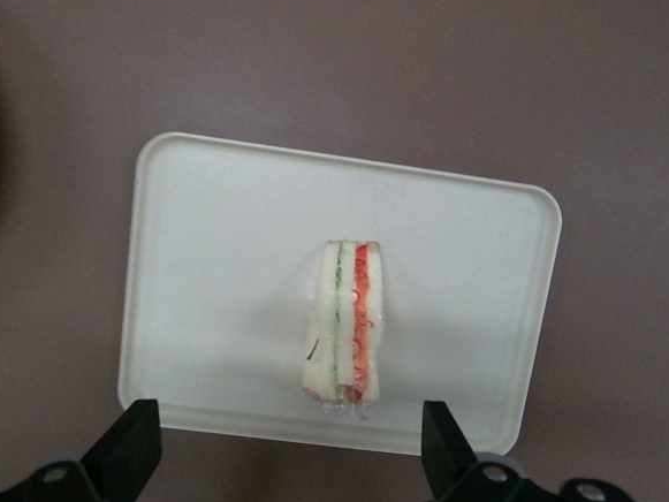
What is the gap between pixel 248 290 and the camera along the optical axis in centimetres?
40.5

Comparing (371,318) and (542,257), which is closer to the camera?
(371,318)

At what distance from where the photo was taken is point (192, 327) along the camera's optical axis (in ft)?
1.328

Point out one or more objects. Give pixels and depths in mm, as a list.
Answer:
- tray (221,269): 402 mm
- sandwich (346,327): 385 mm

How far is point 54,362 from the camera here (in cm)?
40.2

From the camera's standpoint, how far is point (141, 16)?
380 mm

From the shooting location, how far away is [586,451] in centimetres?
43.9

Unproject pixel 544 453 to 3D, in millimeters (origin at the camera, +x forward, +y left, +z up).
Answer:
(436, -207, -200)

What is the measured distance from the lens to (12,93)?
37.9cm

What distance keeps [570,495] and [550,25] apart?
1.376 ft

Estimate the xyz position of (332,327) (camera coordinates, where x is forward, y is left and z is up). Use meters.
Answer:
(0.386, 0.002, -0.067)

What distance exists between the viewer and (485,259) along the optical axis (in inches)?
16.28

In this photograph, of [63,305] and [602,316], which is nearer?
[63,305]

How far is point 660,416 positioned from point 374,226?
34.2cm

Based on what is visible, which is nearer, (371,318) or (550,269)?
(371,318)

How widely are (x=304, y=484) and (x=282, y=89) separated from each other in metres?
0.369

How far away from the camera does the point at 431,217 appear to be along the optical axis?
1.337 feet

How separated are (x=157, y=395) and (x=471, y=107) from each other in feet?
1.276
